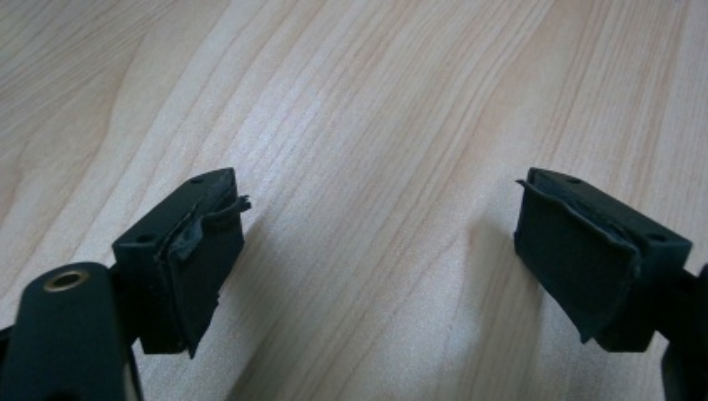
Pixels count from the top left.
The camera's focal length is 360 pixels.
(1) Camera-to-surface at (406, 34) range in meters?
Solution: 0.135 metres
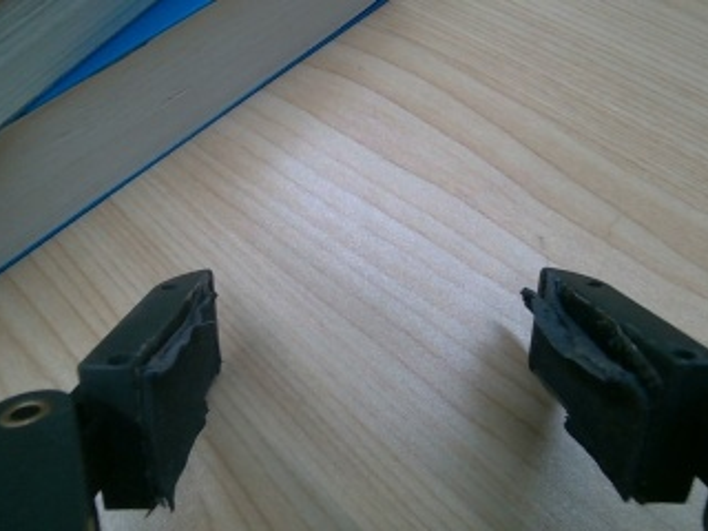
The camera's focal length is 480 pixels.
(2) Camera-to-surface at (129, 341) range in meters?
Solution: 0.065 metres
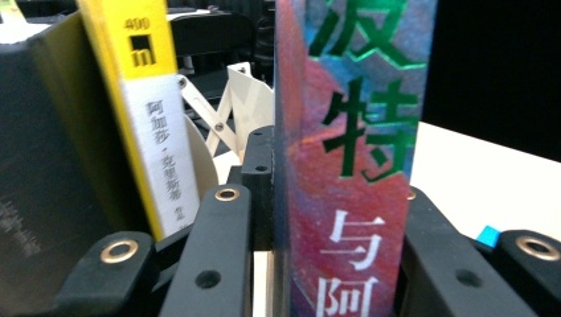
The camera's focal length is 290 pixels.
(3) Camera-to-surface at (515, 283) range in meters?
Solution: 0.059 metres
